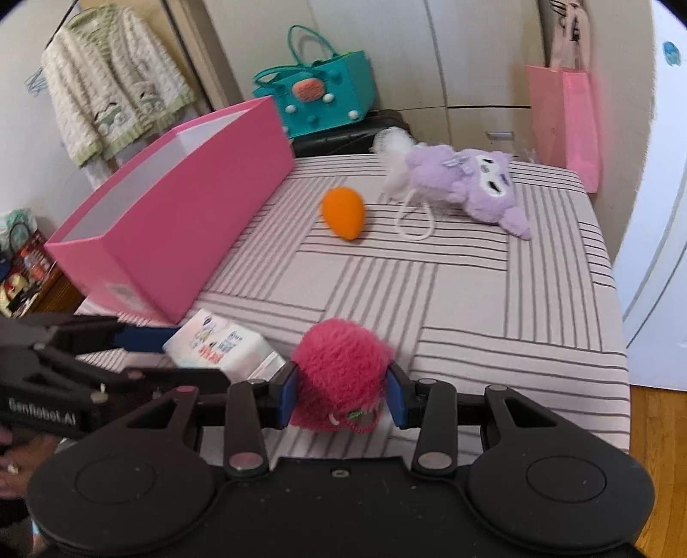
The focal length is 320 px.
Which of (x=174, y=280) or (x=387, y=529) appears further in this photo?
(x=174, y=280)

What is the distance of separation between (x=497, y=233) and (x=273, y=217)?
23.2 centimetres

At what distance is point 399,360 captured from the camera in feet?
0.636

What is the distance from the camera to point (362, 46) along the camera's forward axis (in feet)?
2.549

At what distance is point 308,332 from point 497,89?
1056 mm

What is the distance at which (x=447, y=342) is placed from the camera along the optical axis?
19.3 centimetres

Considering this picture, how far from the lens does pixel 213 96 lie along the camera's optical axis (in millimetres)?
1100

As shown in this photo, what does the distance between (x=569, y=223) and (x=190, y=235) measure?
348mm

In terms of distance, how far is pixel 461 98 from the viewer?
0.837 meters

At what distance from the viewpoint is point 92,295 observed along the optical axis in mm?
307

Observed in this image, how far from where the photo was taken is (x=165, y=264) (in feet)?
0.809

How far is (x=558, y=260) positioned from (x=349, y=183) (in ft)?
0.782

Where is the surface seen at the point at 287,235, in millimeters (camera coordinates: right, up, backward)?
(-53, 62, -315)

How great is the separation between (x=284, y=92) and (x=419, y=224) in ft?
2.495

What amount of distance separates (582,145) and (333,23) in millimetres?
797

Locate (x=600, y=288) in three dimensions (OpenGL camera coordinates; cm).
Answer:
(19.6, 0.7, -18.2)

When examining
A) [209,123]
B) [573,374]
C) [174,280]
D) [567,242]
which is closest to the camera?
[573,374]

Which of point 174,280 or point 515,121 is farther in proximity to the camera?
point 515,121

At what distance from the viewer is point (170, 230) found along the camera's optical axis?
247mm

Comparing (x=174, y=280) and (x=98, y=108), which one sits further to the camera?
(x=98, y=108)

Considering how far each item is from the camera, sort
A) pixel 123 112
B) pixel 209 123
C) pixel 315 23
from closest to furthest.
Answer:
pixel 209 123 < pixel 315 23 < pixel 123 112

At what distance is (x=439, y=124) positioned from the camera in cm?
93.1

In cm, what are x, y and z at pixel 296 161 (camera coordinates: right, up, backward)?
(-6.2, 19.8, -43.8)
